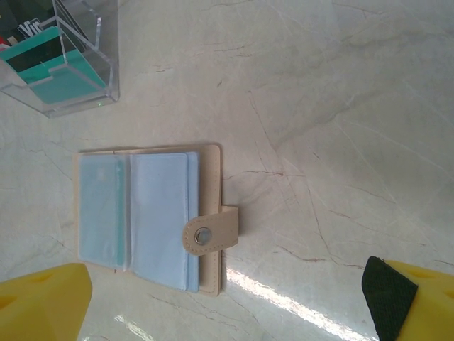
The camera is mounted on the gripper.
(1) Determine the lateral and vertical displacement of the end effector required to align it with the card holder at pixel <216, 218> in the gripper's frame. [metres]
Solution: left by 0.006, then down by 0.025
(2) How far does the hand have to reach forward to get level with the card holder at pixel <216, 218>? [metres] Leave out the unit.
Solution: 0.068
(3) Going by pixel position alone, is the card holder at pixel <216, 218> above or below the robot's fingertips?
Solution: above
